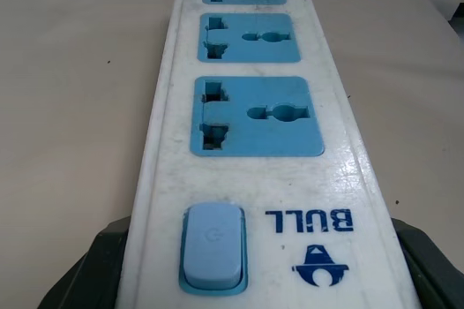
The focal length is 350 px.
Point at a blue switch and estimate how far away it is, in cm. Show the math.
Pixel: (213, 248)
Endpoints: (213, 202), (213, 295)
Apparent size = 295 − 202 = 93 px
Physical size ≈ 1.8 cm
Depth = focal length × physical size / apparent size = 350 × 1.8 / 93 = 6.8 cm
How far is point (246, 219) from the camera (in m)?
0.07
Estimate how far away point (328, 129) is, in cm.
8.7
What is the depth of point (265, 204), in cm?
7.3
